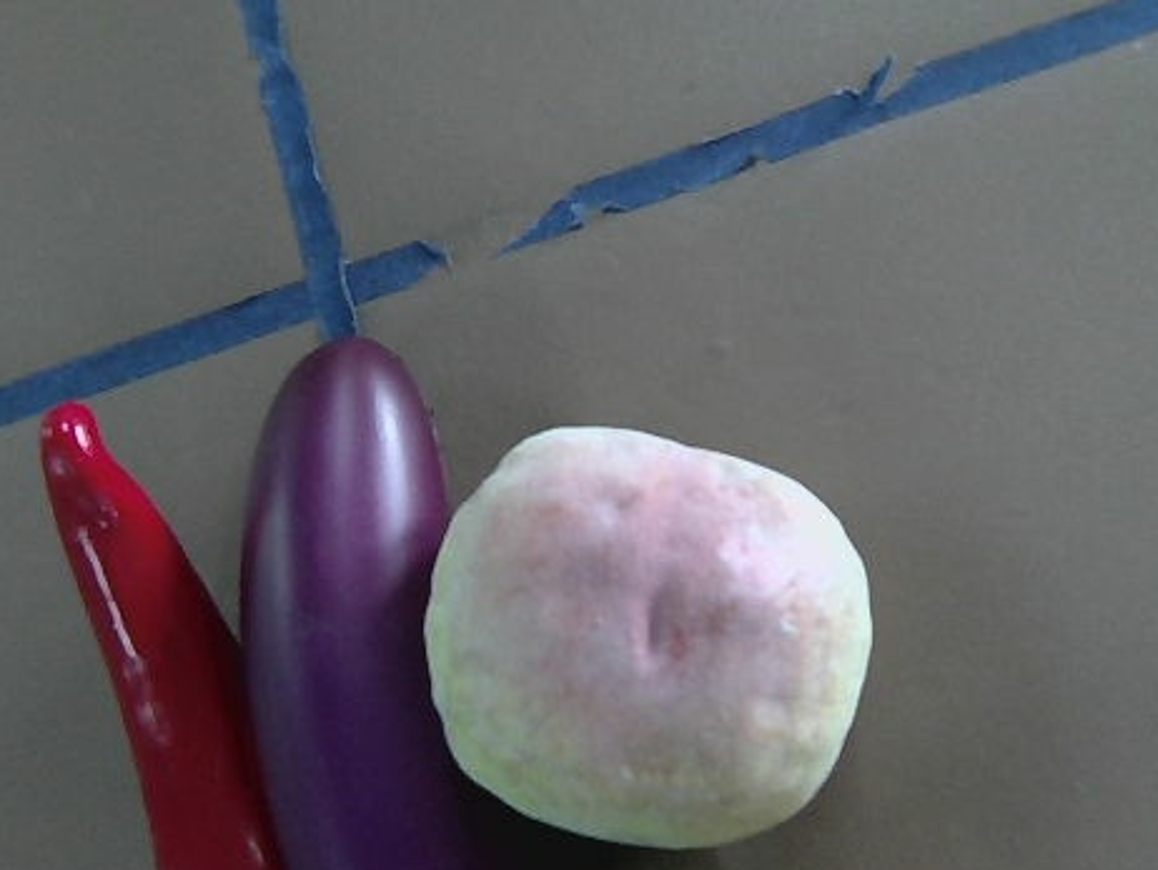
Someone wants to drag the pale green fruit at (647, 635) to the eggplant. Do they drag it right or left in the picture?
Left

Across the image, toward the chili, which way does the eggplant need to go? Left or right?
Left

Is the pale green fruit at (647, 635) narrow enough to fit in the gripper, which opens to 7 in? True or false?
True

